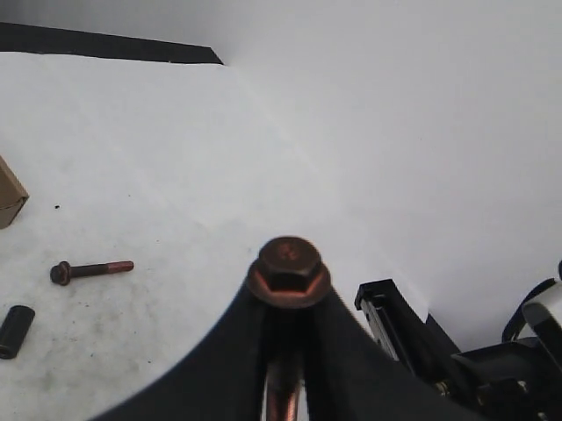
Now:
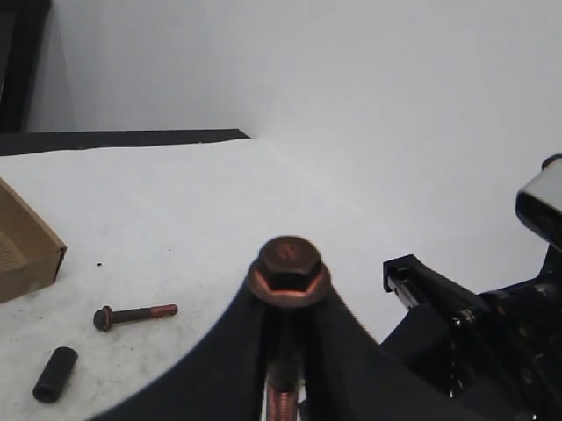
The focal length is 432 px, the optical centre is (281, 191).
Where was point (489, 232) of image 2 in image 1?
[425, 220]
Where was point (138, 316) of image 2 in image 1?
[95, 272]
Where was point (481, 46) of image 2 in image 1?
[476, 48]
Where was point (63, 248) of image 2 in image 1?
[25, 197]
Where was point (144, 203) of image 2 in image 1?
[107, 135]
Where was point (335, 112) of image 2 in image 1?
[318, 66]
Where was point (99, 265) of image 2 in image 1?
[57, 207]
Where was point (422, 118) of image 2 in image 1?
[399, 100]
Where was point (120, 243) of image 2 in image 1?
[80, 183]
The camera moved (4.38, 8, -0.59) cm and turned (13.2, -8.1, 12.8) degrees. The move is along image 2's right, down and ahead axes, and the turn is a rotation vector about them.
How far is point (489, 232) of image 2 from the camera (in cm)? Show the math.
Same point in image 1: (425, 220)
Lens distortion: small
With the camera's turn undone = (425, 220) rotated by (-13.2, 8.1, -12.8) degrees = (518, 284)
Parallax in y = 284 - 232 = 52 px
Pixels from centre = 284 - 191 = 93 px
Depth = (focal length × move down - pixels from centre × move ahead) / parallax = (432 × 8 - 93 × (-0.59)) / 52 = (3456 - (-54.87)) / 52 = 3510.87 / 52 = 67.5 cm
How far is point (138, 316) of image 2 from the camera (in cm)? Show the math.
Same point in image 1: (95, 272)
Lens distortion: small
With the camera's turn undone = (95, 272) rotated by (-13.2, 8.1, -12.8) degrees = (186, 409)
Parallax in y = 409 - 316 = 93 px
Pixels from centre = 409 - 191 = 218 px
Depth = (focal length × move down - pixels from centre × move ahead) / parallax = (432 × 8 - 218 × (-0.59)) / 93 = (3456 - (-128.62)) / 93 = 3584.62 / 93 = 38.5 cm
